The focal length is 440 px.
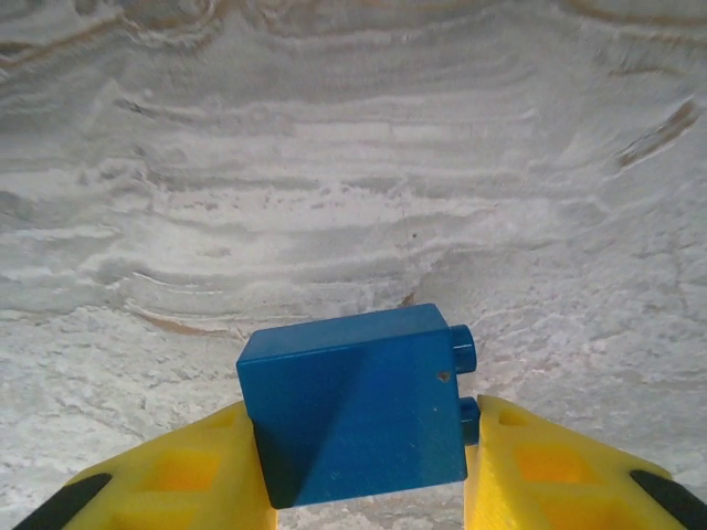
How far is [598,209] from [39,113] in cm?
14.8

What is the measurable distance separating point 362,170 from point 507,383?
0.07 meters

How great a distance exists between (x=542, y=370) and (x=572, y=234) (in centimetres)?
3.8

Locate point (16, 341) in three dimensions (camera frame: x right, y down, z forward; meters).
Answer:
(-0.095, 0.021, 0.119)

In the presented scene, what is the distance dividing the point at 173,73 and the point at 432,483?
0.11 meters

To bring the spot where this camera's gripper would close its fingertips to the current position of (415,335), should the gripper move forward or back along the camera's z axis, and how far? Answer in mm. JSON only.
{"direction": "back", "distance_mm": 17}

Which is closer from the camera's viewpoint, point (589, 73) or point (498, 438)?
point (498, 438)

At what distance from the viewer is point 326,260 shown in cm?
11.6

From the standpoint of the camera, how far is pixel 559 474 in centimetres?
6.5

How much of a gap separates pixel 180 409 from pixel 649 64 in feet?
0.51

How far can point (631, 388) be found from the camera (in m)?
0.12

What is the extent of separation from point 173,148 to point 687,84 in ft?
0.43

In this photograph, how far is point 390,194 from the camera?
0.371ft

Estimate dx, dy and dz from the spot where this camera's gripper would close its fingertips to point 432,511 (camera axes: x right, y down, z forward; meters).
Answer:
(0.020, 0.036, 0.031)

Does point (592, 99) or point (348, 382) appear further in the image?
point (592, 99)

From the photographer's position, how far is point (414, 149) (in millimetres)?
111

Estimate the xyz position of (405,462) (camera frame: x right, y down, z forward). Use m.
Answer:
(0.009, 0.036, 0.078)

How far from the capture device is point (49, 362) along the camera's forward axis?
0.12 metres

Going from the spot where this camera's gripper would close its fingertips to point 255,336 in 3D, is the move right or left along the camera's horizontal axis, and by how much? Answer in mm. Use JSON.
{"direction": "left", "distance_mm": 23}

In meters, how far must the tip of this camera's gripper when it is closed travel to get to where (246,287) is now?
0.05

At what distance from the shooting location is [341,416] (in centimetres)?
7.7

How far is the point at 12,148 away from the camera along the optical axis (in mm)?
112

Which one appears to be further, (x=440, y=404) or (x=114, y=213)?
(x=114, y=213)

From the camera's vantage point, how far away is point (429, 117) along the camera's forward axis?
110 mm

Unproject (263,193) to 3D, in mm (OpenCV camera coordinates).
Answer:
(-25, -19, 113)
